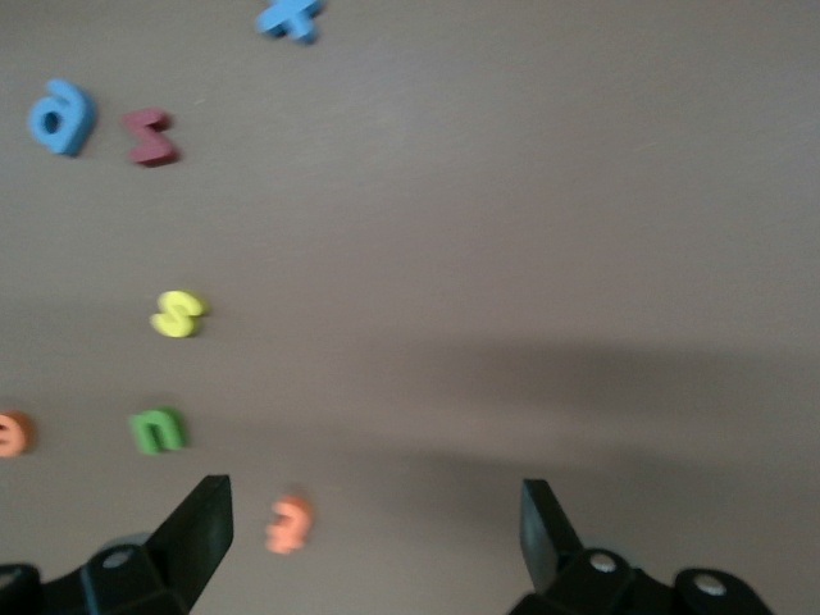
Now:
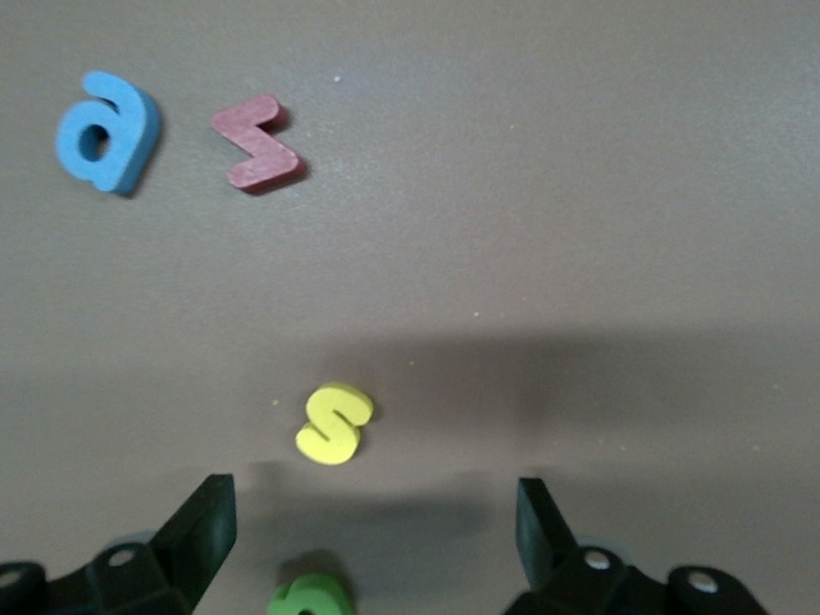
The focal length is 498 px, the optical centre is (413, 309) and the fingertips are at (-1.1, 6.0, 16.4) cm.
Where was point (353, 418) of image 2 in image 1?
[191, 311]
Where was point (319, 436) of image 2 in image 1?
[166, 318]
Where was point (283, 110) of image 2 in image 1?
[166, 117]
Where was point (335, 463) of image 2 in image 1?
[176, 336]
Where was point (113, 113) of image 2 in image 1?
[64, 106]
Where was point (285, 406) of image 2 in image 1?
[146, 299]
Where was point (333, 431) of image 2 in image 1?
[177, 317]
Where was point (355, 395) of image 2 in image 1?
[194, 297]
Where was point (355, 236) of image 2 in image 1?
[206, 201]
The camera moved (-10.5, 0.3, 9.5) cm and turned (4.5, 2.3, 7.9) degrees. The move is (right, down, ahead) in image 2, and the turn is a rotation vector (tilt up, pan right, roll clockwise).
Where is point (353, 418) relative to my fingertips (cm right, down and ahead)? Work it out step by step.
Same point in image 1: (191, 311)
Lens distortion: small
Without the rotation = (191, 311) rotated by (-4.5, -2.3, -7.9) degrees = (170, 383)
Shift in x = 170 − 353 = -183 px
Pixels from centre = 170 − 413 = -243 px
Depth = (focal length × move right − pixels from centre × move ahead) / shift = (498 × (-10.5) − (-243) × 9.5) / (-183) = (-5229 − (-2308.5)) / (-183) = -2920.5 / (-183) = 16.0 cm
Right of the camera = (x − centre x) × depth / focal length = (353 − 413) × 16.0 / 498 = -1.9 cm
Down from the camera = (y − centre y) × depth / focal length = (418 − 309) × 16.0 / 498 = 3.5 cm
From the fingertips = (right, down, depth) − fingertips = (-1.9, 3.5, 16.0) − (-1.1, 6.0, 16.4) = (-0.8, -2.5, -0.4) cm
Between the fingers? no
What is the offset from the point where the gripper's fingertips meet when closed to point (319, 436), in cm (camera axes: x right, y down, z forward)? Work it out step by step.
Same point in image 1: (166, 318)
Lens distortion: small
Without the rotation = (166, 318) rotated by (-4.5, -2.3, -7.9) degrees = (145, 394)
Shift in x = 145 − 319 = -174 px
Pixels from centre = 145 − 413 = -268 px
Depth = (focal length × move right − pixels from centre × move ahead) / shift = (498 × (-10.5) − (-268) × 9.5) / (-174) = (-5229 − (-2546)) / (-174) = -2683 / (-174) = 15.4 cm
Right of the camera = (x − centre x) × depth / focal length = (319 − 413) × 15.4 / 498 = -2.9 cm
Down from the camera = (y − centre y) × depth / focal length = (436 − 309) × 15.4 / 498 = 3.9 cm
From the fingertips = (right, down, depth) − fingertips = (-2.9, 3.9, 15.4) − (-1.1, 6.0, 16.4) = (-1.8, -2.1, -1.0) cm
Between the fingers? no
